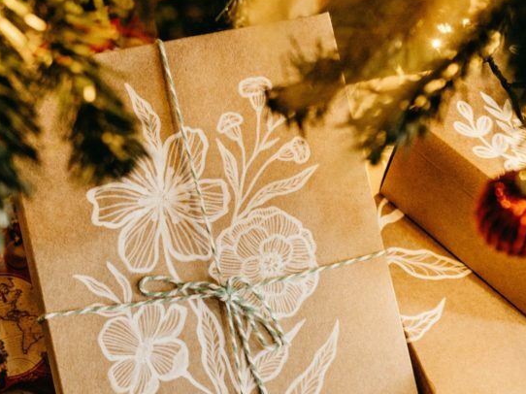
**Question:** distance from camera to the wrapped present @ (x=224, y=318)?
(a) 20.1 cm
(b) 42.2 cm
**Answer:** b

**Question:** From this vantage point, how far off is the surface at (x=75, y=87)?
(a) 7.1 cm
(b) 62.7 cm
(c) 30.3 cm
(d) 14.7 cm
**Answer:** c

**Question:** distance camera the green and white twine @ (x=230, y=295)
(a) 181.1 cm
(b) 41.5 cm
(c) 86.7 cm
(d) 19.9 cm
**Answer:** b

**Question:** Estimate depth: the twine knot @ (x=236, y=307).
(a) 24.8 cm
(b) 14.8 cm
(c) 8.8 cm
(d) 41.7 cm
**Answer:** d

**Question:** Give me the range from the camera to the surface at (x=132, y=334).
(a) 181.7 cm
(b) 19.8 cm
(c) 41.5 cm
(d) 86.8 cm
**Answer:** c

